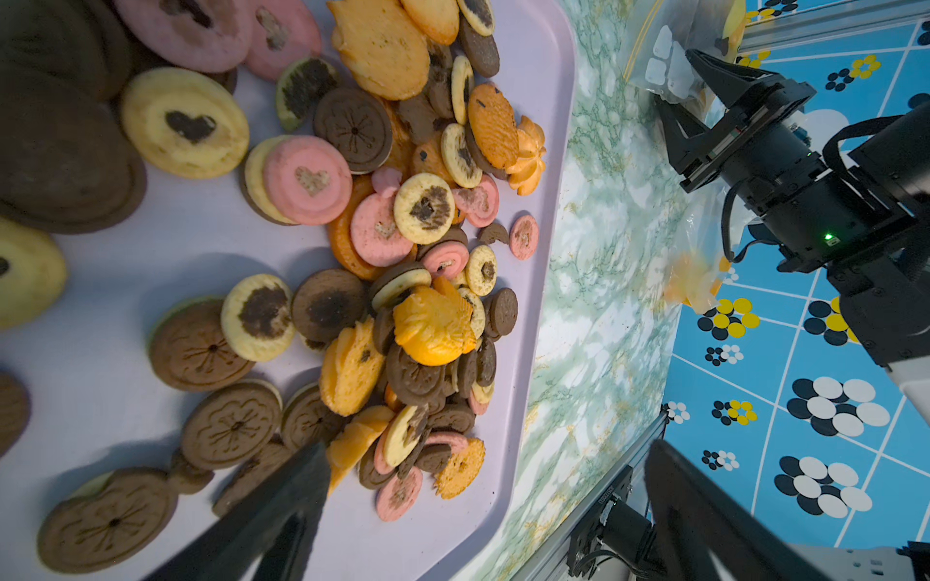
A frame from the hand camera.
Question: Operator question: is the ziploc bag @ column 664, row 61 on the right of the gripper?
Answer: Yes

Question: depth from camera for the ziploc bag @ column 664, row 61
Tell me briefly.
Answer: Maybe 32.6 centimetres.

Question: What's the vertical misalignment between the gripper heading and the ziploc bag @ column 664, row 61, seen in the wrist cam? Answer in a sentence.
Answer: It's 11.8 centimetres up.

